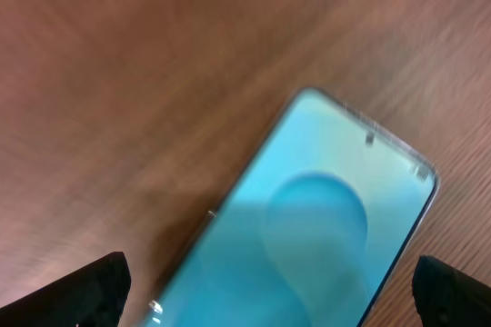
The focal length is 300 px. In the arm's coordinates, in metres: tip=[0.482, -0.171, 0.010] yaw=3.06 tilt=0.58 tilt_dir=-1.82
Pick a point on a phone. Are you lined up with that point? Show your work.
Phone: pixel (290, 262)
Spot straight below the gripper: (267, 255)
Error right in the picture ≈ 0.009 m
Error up in the picture ≈ -0.002 m
Picture right, in the arm's axes = (cos(yaw), sin(yaw)) = (cos(3.06), sin(3.06)) = (-0.997, 0.082)
Picture up, in the arm's axes = (-sin(yaw), cos(yaw)) = (-0.082, -0.997)
Move = error right × picture right + error up × picture up = 0.009 × (-0.997, 0.082) + (-0.002) × (-0.082, -0.997) = (-0.009, 0.003) m
Target = tip + move = (0.482, -0.171) + (-0.009, 0.003) = (0.473, -0.168) m
Distance to move = √((-0.009)² + 0.003²) = 0.009 m
Lined up (within 0.02 m)? 0.009 < 0.02, so yes
